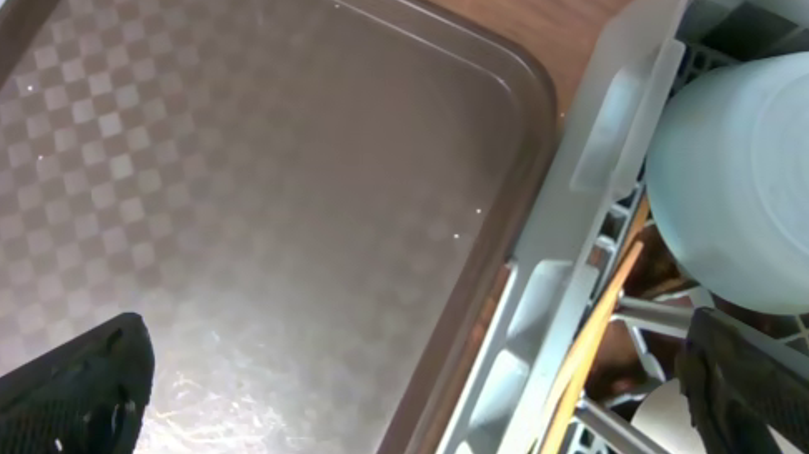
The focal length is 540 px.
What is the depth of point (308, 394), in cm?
27.5
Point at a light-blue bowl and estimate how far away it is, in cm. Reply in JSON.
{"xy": [803, 182], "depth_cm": 20.6}
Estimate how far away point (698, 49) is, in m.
0.291
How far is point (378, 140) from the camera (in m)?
0.300
